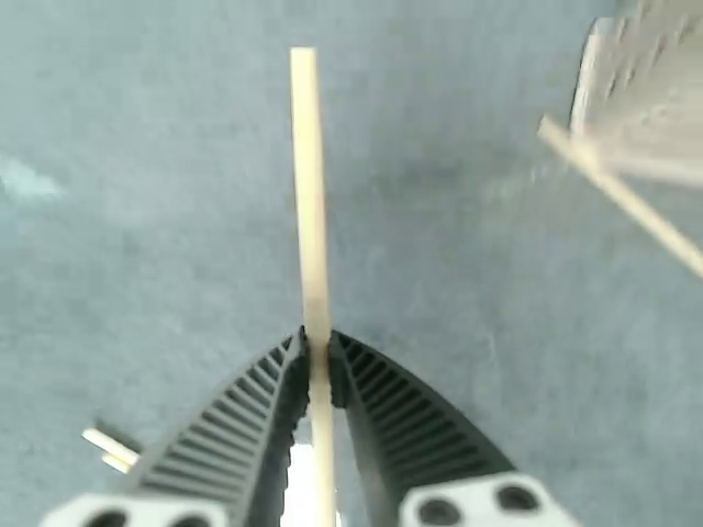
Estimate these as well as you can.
Q1. please estimate depth for the pale slotted basket at pixel (649, 99)
Round it.
A1. 8in

Q2. Work out how far the point at (71, 202) is from the pale slotted basket at pixel (649, 99). Round it.
A2. 11in

Q3. From the camera, how far is the grey bench at pixel (143, 275)? Round it.
A3. 10in

Q4. Need depth of the wooden chopstick at pixel (308, 197) from the camera. Round it.
A4. 5in

Q5. Guess how far the point at (483, 188) is from the lens. Round it.
A5. 10in

Q6. What depth does the camera see the point at (252, 495) at? Round it.
A6. 3in

Q7. Say the depth of the point at (390, 346). Round it.
A7. 10in

Q8. Determine whether the point at (188, 202) is positioned at a distance of less than 7.3in from the camera. True or false?
A8. false

